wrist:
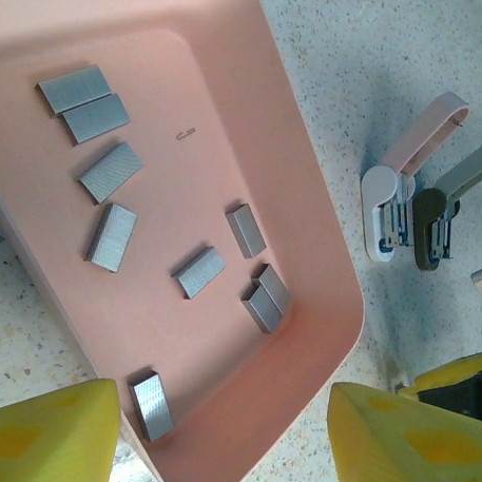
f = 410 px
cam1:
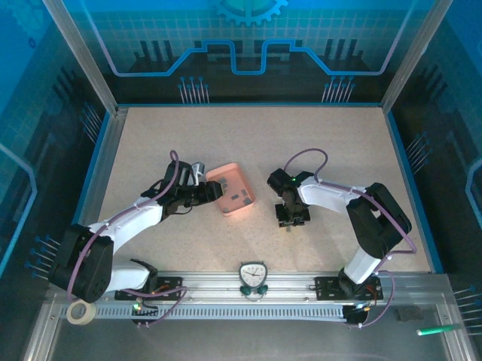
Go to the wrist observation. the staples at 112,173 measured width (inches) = 0.5
